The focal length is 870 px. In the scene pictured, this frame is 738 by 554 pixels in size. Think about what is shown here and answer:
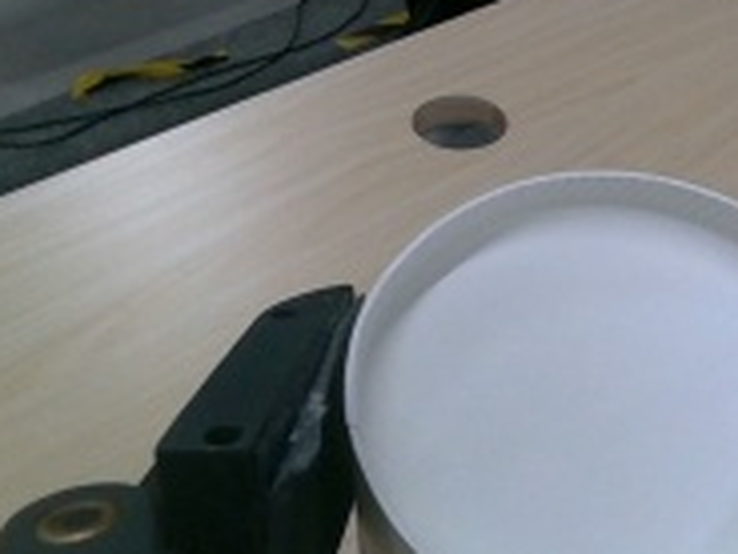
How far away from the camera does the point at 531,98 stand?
46.1 cm

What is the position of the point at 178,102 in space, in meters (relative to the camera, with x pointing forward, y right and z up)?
(1.627, -0.328, 0.309)

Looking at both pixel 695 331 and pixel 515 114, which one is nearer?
pixel 695 331

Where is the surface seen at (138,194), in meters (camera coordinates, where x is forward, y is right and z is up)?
(0.416, -0.101, 0.037)

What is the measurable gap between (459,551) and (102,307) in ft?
1.02

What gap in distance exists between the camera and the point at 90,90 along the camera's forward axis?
1.65 metres

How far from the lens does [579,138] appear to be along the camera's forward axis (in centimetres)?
43.5

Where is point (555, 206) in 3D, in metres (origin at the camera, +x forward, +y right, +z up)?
(0.092, 0.020, 0.008)

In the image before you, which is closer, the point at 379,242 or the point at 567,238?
the point at 567,238

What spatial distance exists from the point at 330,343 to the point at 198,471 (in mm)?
23

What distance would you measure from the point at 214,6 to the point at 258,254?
156.9 cm

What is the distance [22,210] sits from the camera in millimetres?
411

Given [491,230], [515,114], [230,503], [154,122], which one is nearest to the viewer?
[230,503]

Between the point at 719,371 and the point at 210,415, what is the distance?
48mm

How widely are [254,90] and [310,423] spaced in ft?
5.36

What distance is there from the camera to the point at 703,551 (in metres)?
0.07

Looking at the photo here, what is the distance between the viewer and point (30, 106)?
5.271 ft

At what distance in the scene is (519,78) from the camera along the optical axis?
0.48 metres

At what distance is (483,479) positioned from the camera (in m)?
0.08

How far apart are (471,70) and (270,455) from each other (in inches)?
17.18

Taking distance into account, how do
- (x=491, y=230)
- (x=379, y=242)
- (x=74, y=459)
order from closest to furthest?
(x=491, y=230) → (x=74, y=459) → (x=379, y=242)

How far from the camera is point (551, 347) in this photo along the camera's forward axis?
86 mm

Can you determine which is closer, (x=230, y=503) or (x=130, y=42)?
(x=230, y=503)
